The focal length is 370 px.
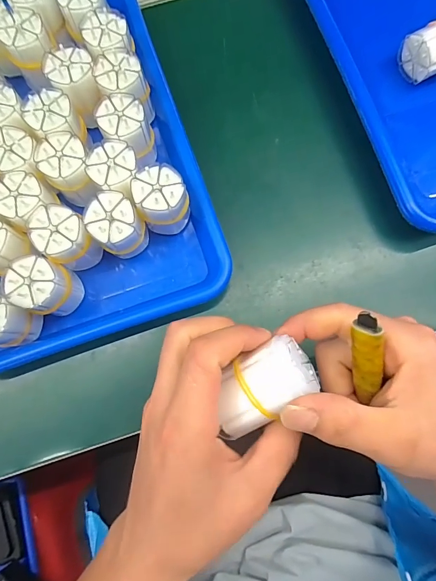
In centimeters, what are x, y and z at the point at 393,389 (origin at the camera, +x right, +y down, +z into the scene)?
(9.2, 5.2, 19.1)

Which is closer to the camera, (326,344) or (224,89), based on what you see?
(326,344)

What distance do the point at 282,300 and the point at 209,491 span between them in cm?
17.4

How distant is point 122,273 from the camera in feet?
1.048

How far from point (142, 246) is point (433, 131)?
0.311 m

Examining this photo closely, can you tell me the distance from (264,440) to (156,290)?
0.164 m

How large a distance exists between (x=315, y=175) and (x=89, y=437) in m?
0.303

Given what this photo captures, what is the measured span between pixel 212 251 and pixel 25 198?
5.78 inches

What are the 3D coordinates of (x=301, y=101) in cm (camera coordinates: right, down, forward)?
(8.2, -18.5, 35.7)

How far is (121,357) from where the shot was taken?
314 millimetres

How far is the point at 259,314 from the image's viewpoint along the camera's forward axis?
0.311 metres

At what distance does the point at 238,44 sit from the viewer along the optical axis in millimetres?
366

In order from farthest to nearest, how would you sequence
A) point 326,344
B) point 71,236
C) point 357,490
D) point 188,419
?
point 357,490 > point 71,236 > point 326,344 > point 188,419

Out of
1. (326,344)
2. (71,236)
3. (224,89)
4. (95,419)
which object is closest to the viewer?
(326,344)

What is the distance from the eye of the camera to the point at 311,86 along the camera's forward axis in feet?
1.185

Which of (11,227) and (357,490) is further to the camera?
(357,490)

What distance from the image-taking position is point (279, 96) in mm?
358

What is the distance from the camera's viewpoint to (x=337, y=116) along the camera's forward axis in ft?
1.154

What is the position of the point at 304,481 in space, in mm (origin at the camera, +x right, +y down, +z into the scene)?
(92, 203, 389)

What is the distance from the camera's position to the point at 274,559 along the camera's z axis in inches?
14.08

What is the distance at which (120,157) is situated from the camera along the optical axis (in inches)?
10.80

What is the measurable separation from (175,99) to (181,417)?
276 mm
